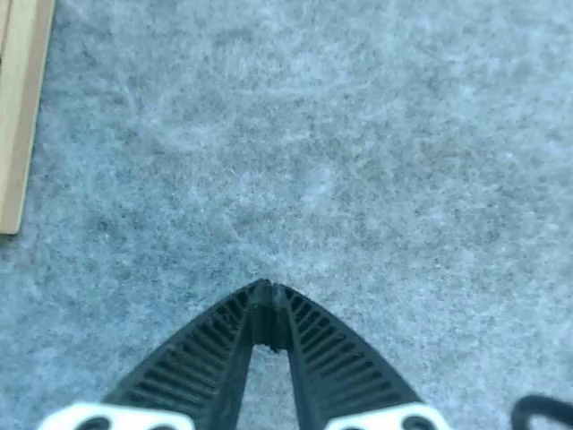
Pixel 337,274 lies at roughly one hundred thirty-two millimetres from the camera.
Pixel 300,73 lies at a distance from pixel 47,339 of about one hundred twenty-two millimetres.
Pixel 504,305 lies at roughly one hundred twenty-nine millimetres from the camera.
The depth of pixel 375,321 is one hundred thirty millimetres.
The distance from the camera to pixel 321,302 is one hundred thirty-one millimetres.
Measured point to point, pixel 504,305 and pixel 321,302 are fifty-eight millimetres apart.
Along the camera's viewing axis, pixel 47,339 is one hundred thirty-three millimetres out.
